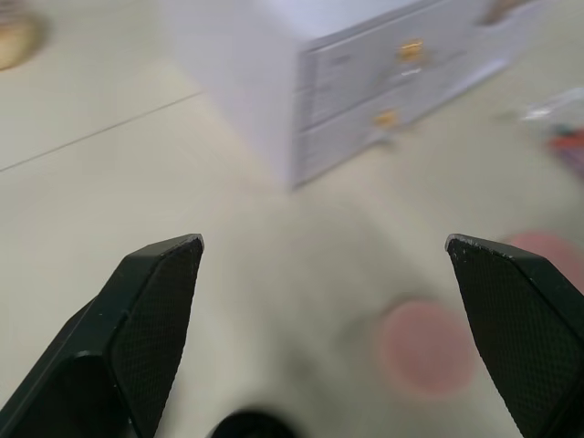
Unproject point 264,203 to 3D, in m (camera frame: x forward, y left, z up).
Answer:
(0.275, 0.021, 0.011)

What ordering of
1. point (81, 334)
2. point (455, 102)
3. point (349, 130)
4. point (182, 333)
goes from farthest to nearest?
point (455, 102) → point (349, 130) → point (182, 333) → point (81, 334)

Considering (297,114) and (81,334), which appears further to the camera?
(297,114)

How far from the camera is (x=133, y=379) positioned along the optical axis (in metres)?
0.06

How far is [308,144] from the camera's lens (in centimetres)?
23.7

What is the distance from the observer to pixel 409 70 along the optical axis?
0.24m

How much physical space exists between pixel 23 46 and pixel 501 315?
17.91 inches

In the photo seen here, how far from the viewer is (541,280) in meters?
0.07

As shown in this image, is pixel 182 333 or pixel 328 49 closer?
pixel 182 333

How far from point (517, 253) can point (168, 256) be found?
7.5 cm

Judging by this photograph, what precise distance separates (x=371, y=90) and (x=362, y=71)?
2.2 centimetres

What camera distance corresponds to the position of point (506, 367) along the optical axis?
0.241ft

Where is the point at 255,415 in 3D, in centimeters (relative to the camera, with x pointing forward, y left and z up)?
(17.7, 1.8, -9.8)

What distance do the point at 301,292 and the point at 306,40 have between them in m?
0.15

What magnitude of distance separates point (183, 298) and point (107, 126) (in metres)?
0.28

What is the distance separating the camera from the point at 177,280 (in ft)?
0.27

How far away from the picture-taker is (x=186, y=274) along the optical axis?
0.09 m

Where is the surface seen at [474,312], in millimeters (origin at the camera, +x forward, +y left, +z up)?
(88, -45, -23)

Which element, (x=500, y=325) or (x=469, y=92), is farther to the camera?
(x=469, y=92)

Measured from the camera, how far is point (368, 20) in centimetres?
19.5

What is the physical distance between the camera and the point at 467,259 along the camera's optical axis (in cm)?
9.0

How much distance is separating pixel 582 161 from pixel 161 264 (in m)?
0.36

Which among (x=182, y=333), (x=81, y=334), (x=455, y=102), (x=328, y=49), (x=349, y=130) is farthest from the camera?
(x=455, y=102)
